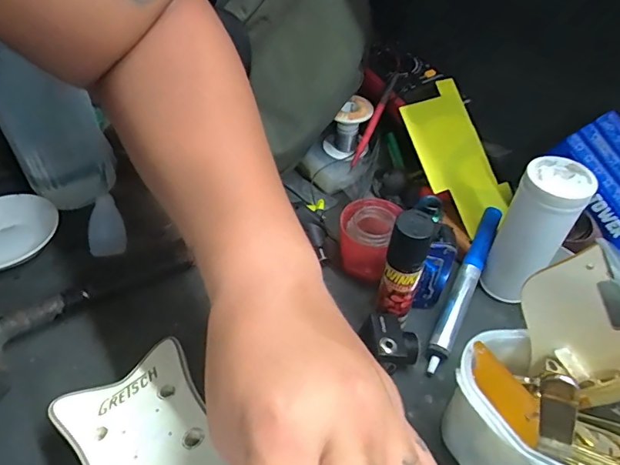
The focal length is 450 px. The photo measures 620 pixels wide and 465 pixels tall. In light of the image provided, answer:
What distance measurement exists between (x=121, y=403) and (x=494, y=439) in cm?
23.8

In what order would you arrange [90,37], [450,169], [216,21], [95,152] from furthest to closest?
[95,152] > [450,169] > [216,21] > [90,37]

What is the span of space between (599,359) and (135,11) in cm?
34.6

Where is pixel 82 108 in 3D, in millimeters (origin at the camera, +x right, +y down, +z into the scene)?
(-240, -131, 477)

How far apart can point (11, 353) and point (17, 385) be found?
30mm

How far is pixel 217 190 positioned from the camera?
0.263m

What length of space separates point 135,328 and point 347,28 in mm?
353

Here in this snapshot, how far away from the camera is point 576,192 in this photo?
0.330 metres

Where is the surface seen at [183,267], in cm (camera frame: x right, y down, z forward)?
(-12.1, 3.4, 43.4)

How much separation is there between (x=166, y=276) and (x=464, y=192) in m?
0.303

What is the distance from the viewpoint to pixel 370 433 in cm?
16.7

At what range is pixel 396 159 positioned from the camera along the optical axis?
52.4 cm

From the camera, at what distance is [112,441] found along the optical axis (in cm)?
28.2

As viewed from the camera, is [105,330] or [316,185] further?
[316,185]

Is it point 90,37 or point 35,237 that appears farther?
point 35,237

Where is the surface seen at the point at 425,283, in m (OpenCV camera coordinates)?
(0.101, 0.045, 0.394)

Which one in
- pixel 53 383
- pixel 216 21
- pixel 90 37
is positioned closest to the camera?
pixel 90 37

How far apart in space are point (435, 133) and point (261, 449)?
361 mm

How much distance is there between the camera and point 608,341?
26.4cm

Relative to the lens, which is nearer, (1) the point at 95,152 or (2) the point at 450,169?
(2) the point at 450,169

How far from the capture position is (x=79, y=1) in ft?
0.775

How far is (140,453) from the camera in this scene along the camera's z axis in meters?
0.270

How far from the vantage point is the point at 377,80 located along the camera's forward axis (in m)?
0.493
